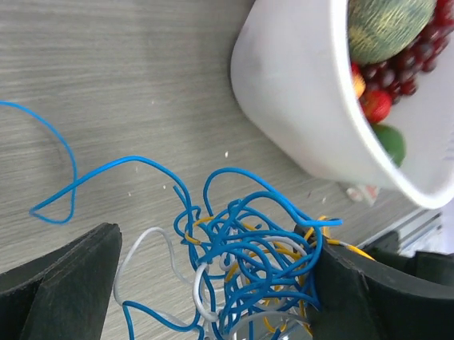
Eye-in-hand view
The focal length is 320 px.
To keep a napkin apart from the melon near 382,25, which side of the photo, left or right, should it be placed on?

Left.

To reach the melon near 382,25 from the image centre, should the gripper move away from or towards the image's left edge?

Away from.

